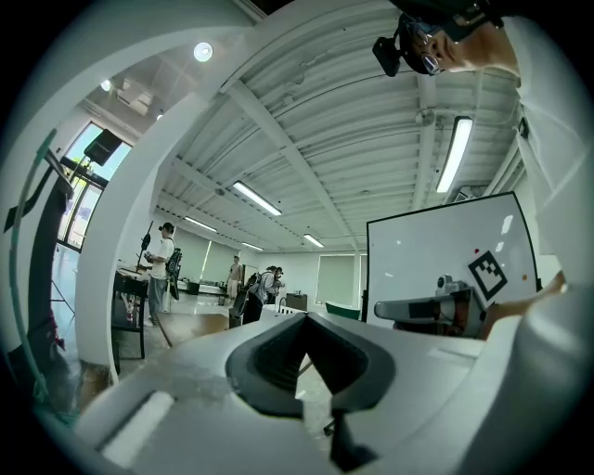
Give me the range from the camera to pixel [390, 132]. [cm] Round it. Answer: 127 cm
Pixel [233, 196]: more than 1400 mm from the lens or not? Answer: yes
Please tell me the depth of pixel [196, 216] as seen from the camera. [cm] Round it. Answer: 417 cm
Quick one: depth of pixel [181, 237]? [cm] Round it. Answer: 437 cm
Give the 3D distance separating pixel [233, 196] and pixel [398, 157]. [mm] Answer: 3246 mm
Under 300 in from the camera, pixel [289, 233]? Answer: yes
